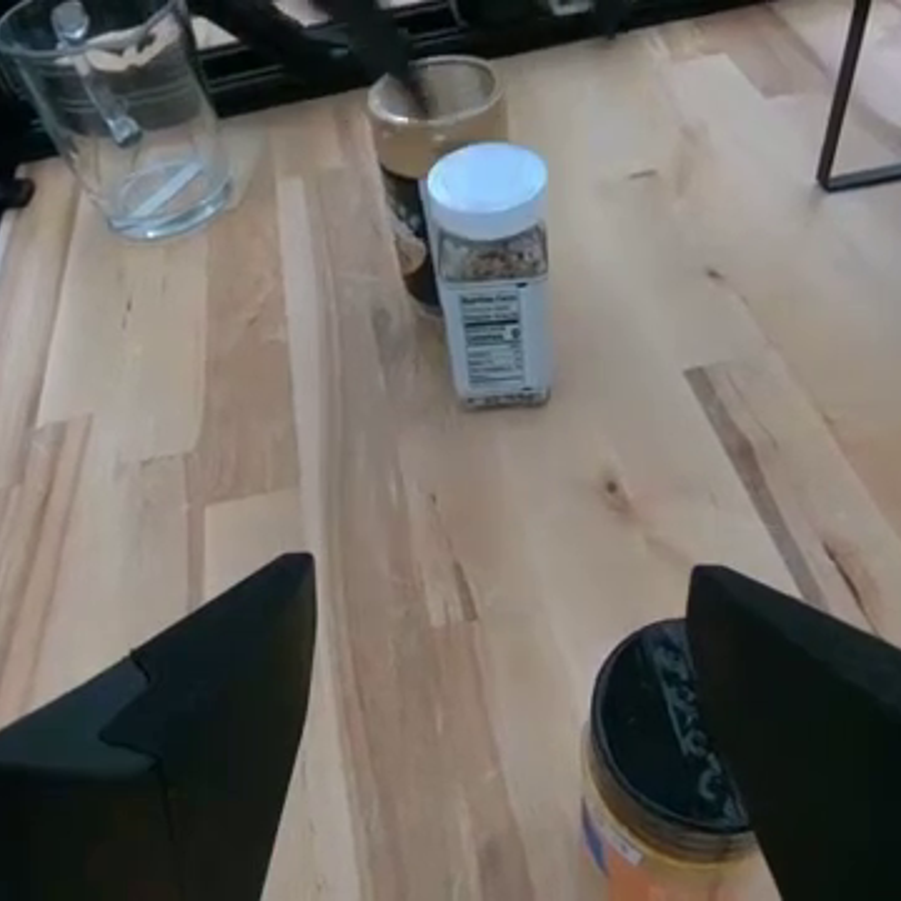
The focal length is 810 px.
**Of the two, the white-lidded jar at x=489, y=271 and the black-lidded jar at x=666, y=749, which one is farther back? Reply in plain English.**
Checking the white-lidded jar at x=489, y=271 against the black-lidded jar at x=666, y=749, the farther from the camera turns out to be the white-lidded jar.

